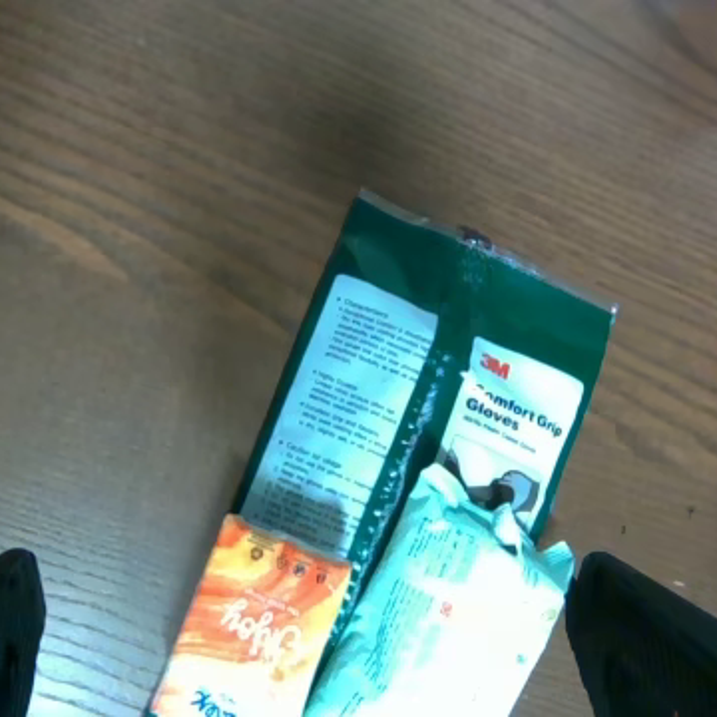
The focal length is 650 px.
The pale green wipes packet at [459, 610] left of the gripper?
Nope

Tool tip moves 150 mm along its heading. Still short of the orange tissue packet at [271, 586] afterwards?
Nope

Tell me whether the orange tissue packet at [271, 586] is left or right of the end effector.
Left

how far do the fingers have to go forward to get to the pale green wipes packet at [459, 610]
I need it in mm. A rough figure will do.
109 mm

